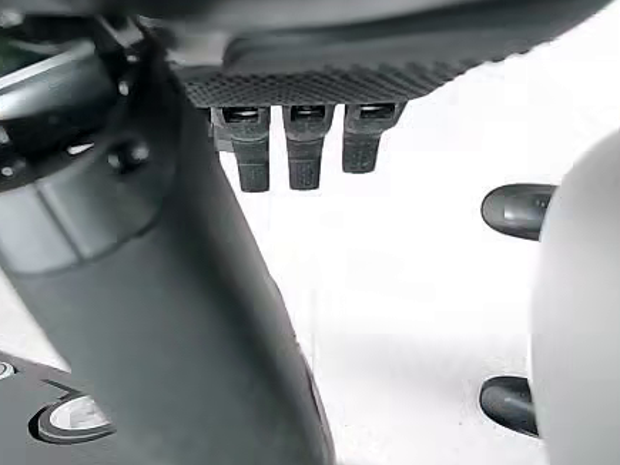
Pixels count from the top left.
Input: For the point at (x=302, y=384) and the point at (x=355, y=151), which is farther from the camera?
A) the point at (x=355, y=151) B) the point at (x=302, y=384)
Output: A) the point at (x=355, y=151)
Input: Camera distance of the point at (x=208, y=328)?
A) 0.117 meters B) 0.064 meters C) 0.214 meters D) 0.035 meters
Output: B) 0.064 meters
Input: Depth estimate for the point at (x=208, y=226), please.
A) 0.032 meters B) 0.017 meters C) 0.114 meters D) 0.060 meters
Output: D) 0.060 meters
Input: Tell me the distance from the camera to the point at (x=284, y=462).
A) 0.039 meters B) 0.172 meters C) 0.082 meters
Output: C) 0.082 meters
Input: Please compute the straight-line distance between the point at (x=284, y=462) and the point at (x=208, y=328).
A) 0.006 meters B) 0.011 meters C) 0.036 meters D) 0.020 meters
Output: C) 0.036 meters
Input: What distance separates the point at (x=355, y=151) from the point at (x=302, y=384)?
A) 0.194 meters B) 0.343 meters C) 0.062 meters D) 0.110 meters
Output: D) 0.110 meters
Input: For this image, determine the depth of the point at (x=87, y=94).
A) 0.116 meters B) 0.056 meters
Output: B) 0.056 meters
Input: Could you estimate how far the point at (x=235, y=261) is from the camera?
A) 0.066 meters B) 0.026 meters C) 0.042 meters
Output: A) 0.066 meters
